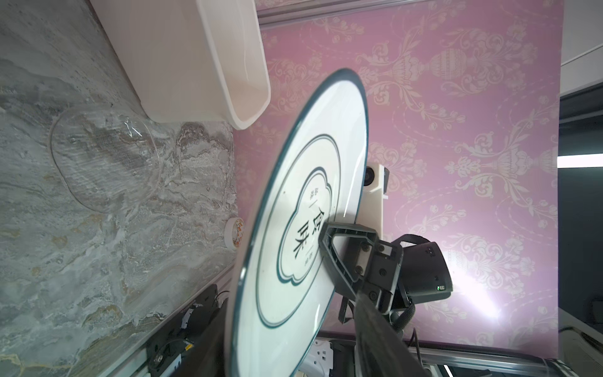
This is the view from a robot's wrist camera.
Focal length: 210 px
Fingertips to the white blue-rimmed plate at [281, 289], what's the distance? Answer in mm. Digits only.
15
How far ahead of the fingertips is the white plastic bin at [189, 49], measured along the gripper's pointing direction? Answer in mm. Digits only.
291
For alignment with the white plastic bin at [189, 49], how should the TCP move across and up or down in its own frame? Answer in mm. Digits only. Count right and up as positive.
[-152, 114]
